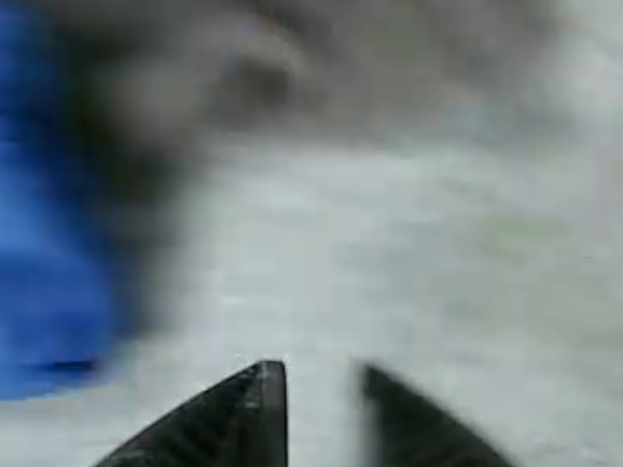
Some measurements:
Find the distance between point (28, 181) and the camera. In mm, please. 152 millimeters.
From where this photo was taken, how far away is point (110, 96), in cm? 16.0 centimeters.
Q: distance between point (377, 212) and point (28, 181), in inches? 2.7 inches.
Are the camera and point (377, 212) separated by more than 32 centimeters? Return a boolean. False
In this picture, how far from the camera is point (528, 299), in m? 0.161 meters.
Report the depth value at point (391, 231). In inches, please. 6.3 inches.
